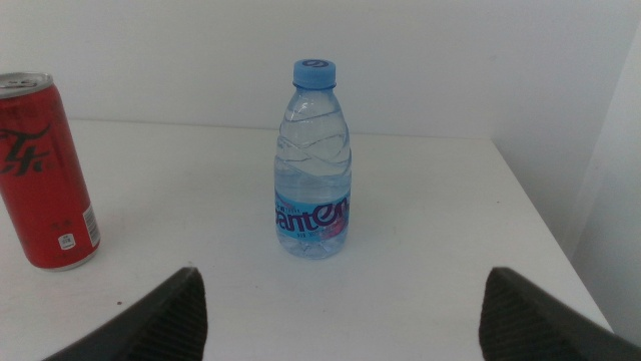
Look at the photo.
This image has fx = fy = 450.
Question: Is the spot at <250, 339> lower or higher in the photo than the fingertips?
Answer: Lower

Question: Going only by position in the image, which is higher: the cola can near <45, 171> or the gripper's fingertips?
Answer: The cola can near <45, 171>

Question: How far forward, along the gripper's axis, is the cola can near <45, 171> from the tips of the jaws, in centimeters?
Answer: 21.0 centimeters

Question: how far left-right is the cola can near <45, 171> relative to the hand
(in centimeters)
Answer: Left 20.6 centimeters

